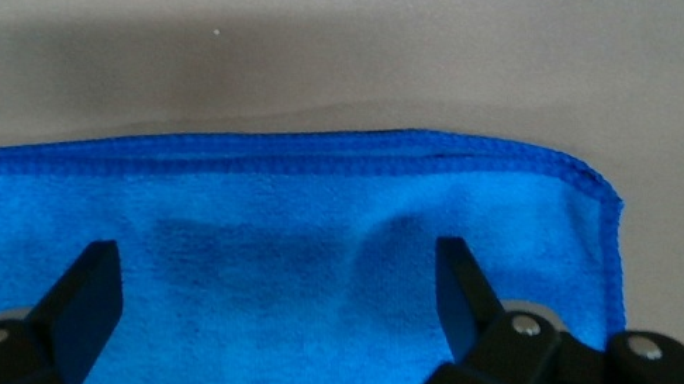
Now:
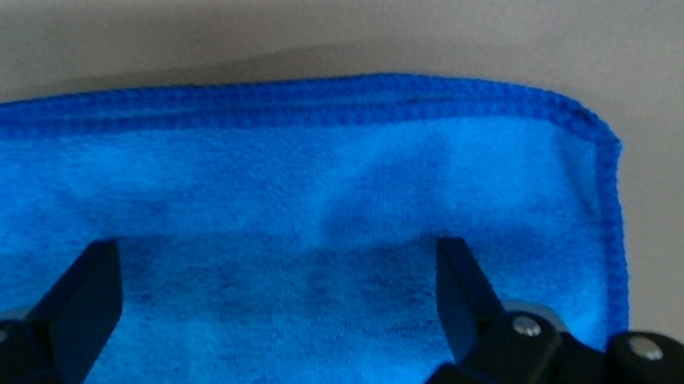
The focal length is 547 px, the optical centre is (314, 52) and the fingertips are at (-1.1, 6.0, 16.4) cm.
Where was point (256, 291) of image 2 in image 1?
[291, 321]
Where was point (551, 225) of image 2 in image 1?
[557, 271]
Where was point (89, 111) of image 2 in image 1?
[151, 153]
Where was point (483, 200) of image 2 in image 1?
[498, 246]
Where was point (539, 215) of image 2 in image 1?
[547, 262]
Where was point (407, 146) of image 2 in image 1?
[433, 196]
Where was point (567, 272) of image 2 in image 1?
[571, 314]
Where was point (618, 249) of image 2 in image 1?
[617, 296]
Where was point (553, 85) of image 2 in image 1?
[564, 145]
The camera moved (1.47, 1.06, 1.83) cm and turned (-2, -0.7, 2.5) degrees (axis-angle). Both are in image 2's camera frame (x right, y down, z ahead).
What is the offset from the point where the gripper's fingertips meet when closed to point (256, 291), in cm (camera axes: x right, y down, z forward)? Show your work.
Same point in image 1: (291, 321)
Lens distortion: small
Without the rotation = (291, 321) rotated by (2, 0.7, -2.5) degrees = (309, 298)
Parallax in x = 309 − 256 = 53 px
Pixels from centre = 309 − 314 = -5 px
Depth = (focal length × move right − pixels from centre × move ahead) ÷ parallax = (547 × 1.47 − (-5) × 1.83) ÷ 53 = (804.09 − (-9.15)) ÷ 53 = 813.24 ÷ 53 = 15.3 cm
Right of the camera = (x − centre x) × depth ÷ focal length = (256 − 314) × 15.3 ÷ 547 = -1.6 cm
Down from the camera = (y − centre y) × depth ÷ focal length = (291 − 52) × 15.3 ÷ 547 = 6.7 cm
Offset = (right, down, depth) − fingertips = (-1.6, 6.7, 15.3) − (-1.1, 6.0, 16.4) = (-0.5, 0.7, -1.1) cm
Between the fingers? yes
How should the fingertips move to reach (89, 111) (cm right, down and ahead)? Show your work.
Same point in image 1: (151, 153)
Lens distortion: small
Without the rotation = (151, 153) rotated by (2, 0.7, -2.5) degrees = (163, 140)
Parallax in x = 163 − 89 = 74 px
Pixels from centre = 163 − 314 = -151 px
Depth = (focal length × move right − pixels from centre × move ahead) ÷ parallax = (547 × 1.47 − (-151) × 1.83) ÷ 74 = (804.09 − (-276.33)) ÷ 74 = 1080.42 ÷ 74 = 14.6 cm
Right of the camera = (x − centre x) × depth ÷ focal length = (89 − 314) × 14.6 ÷ 547 = -6.0 cm
Down from the camera = (y − centre y) × depth ÷ focal length = (111 − 52) × 14.6 ÷ 547 = 1.6 cm
Offset = (right, down, depth) − fingertips = (-6.0, 1.6, 14.6) − (-1.1, 6.0, 16.4) = (-4.9, -4.4, -1.8) cm
Between the fingers? no
